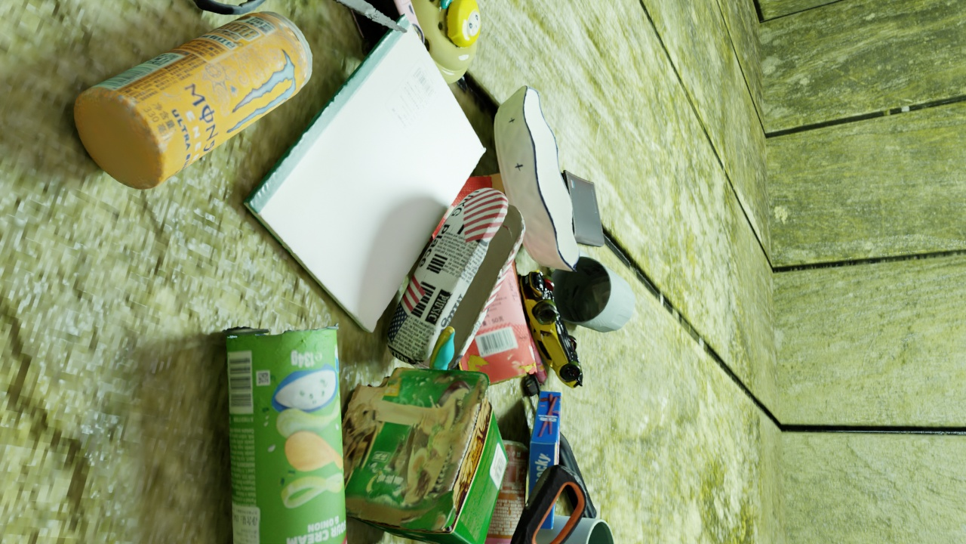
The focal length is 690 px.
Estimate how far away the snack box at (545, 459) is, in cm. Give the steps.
Edges: (551, 392), (541, 528)
True size: about 13.9 cm
Size in the image = sqrt((551 - 541)^2 + (528 - 392)^2) = 136 px
Depth = focal length * true size / size in the image = 690 * 13.9 / 136 = 70.5 cm
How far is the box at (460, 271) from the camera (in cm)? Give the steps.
Edges: (500, 190), (411, 364)
True size: about 16.2 cm
Size in the image = sqrt((500 - 411)^2 + (364 - 190)^2) = 195 px
Depth = focal length * true size / size in the image = 690 * 16.2 / 195 = 57.3 cm
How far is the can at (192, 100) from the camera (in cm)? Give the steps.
Edges: (87, 153), (309, 46)
True size: about 14.6 cm
Size in the image = sqrt((309 - 87)^2 + (153 - 46)^2) = 246 px
Depth = focal length * true size / size in the image = 690 * 14.6 / 246 = 41.0 cm
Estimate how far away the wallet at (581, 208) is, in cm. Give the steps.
Edges: (578, 176), (591, 246)
True size: about 9.9 cm
Size in the image = sqrt((591 - 578)^2 + (246 - 176)^2) = 71 px
Depth = focal length * true size / size in the image = 690 * 9.9 / 71 = 96.2 cm
